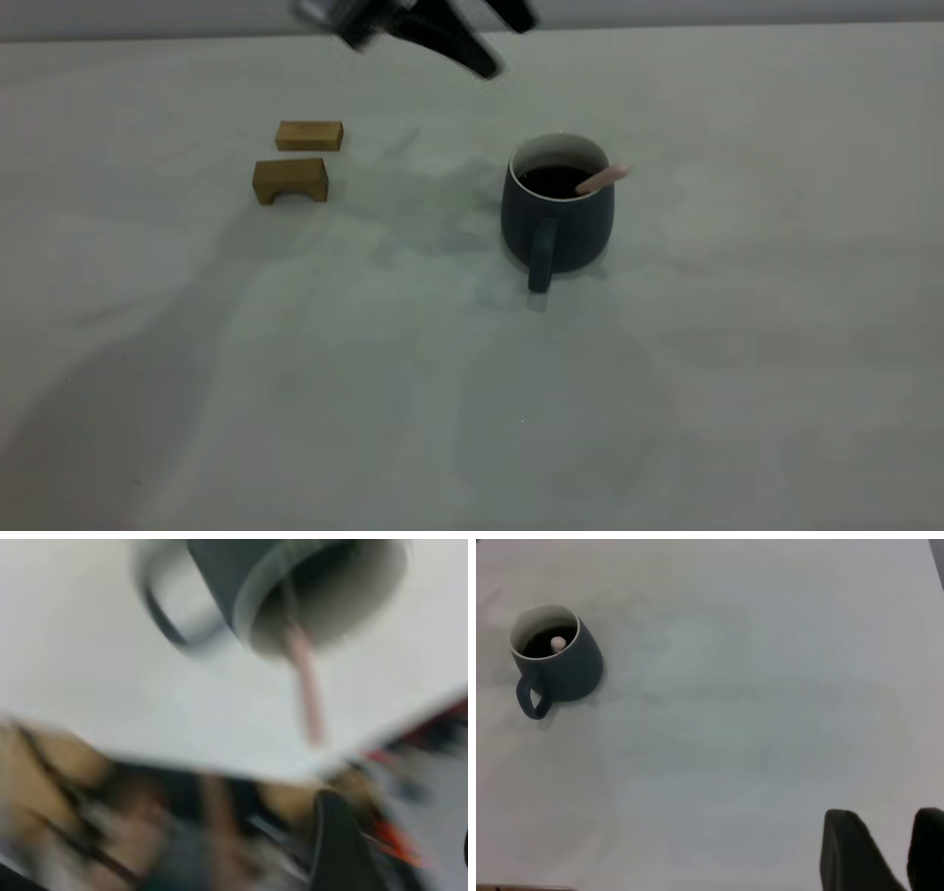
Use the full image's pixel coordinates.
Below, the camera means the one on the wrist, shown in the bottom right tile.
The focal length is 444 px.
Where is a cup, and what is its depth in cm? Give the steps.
Pixel: (568, 671)
Endpoints: (526, 611), (572, 701)
Apparent size = √((572 - 526)² + (701 - 611)²) = 101 px
Physical size ≈ 11.5 cm
Distance = focal length × physical size / apparent size = 444 × 11.5 / 101 = 50.6 cm
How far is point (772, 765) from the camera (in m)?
0.51
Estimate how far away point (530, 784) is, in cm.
50.4
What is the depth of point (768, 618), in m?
0.62
